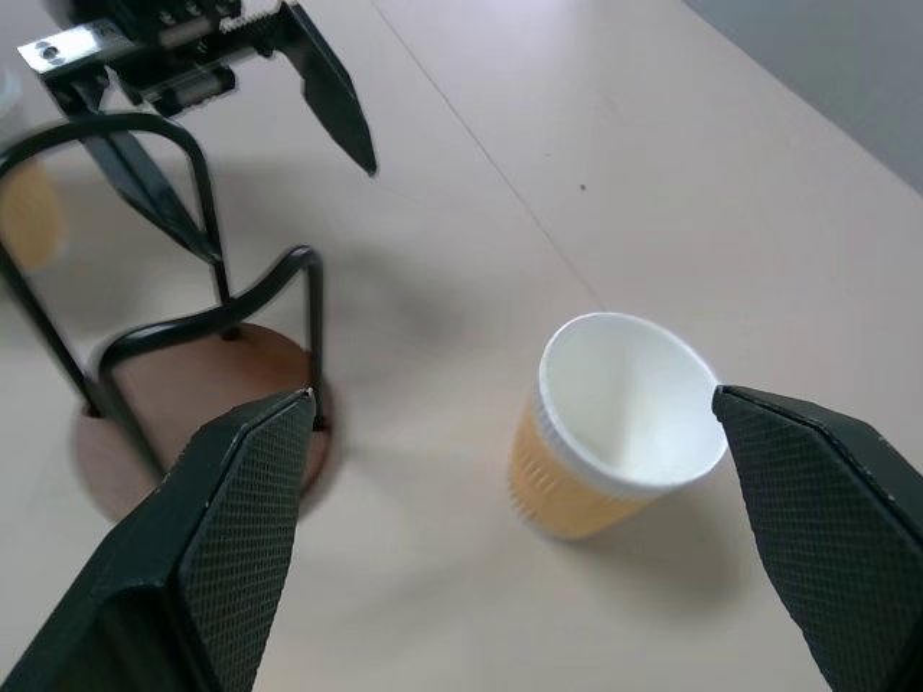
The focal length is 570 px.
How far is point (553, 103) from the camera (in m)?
0.487
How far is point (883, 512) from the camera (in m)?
0.063
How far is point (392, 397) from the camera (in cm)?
28.6
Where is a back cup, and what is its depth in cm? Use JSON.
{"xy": [620, 424], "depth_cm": 25.8}
